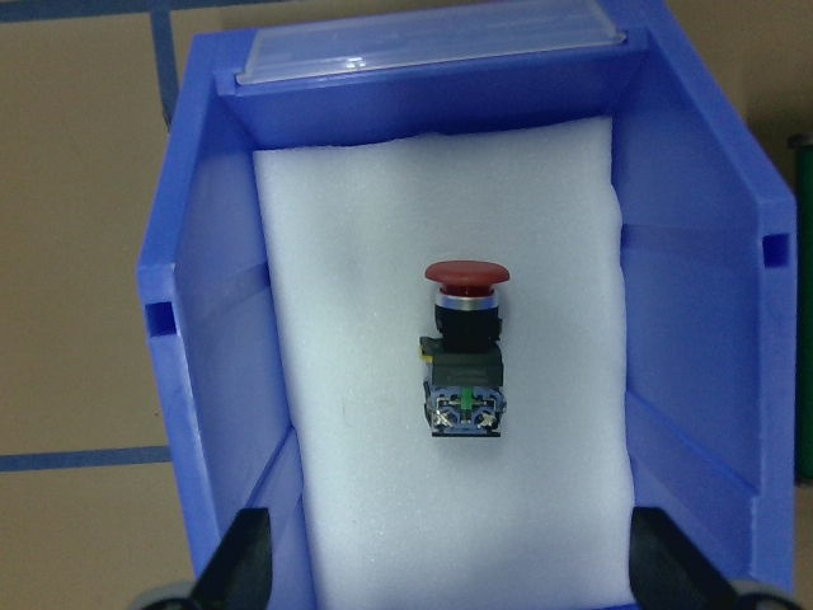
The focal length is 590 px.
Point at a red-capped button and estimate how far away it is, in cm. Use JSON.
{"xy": [464, 278], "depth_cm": 25.5}
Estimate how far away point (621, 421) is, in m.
0.301
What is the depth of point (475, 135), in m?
0.276
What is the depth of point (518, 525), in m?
0.308
